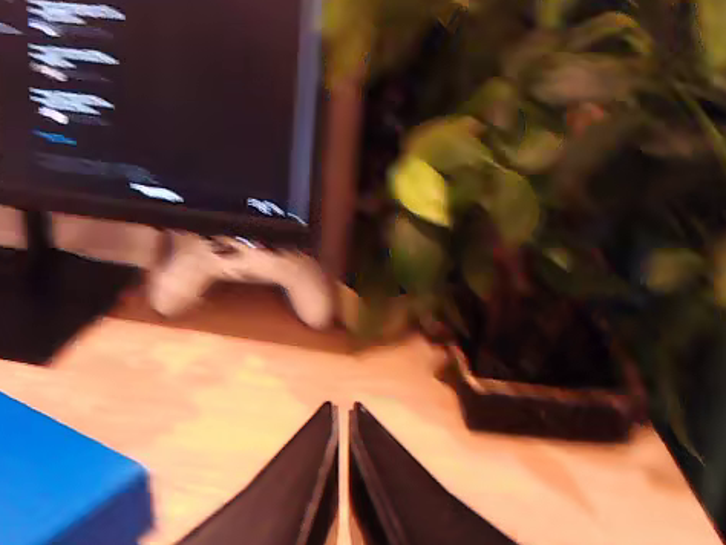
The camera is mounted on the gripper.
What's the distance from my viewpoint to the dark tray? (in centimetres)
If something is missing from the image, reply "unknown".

Approx. 47.7 cm.

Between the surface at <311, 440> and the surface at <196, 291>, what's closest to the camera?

The surface at <311, 440>.

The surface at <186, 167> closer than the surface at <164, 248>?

Yes.

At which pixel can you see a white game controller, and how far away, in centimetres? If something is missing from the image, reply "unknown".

<238, 273>, 61.8 cm

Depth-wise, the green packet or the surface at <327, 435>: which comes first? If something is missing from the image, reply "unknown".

unknown

